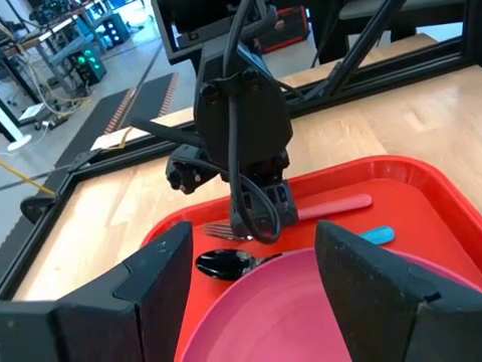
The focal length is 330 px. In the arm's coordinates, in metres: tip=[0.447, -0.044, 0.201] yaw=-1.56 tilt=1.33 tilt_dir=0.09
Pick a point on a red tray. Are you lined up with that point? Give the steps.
Red tray: pixel (446, 234)
Spot straight below the gripper: below the picture
Offset right in the picture ~ 0.142 m
Offset up in the picture ~ 0.142 m
Picture right, in the arm's axes = (cos(yaw), sin(yaw)) = (cos(-1.56), sin(-1.56)) = (0.011, -1.000)
Picture up, in the arm's axes = (-sin(yaw), cos(yaw)) = (1.000, 0.011)
Move = offset right * picture right + offset up * picture up = 0.142 * (0.011, -1.000) + 0.142 * (1.000, 0.011) = (0.144, -0.140) m
Goal = tip + move = (0.447, -0.044) + (0.144, -0.140) = (0.591, -0.184) m
Distance to move = sqrt(0.144**2 + (-0.140)**2) = 0.201 m
Lined up (within 0.02 m)? 0.201 >= 0.02, so no
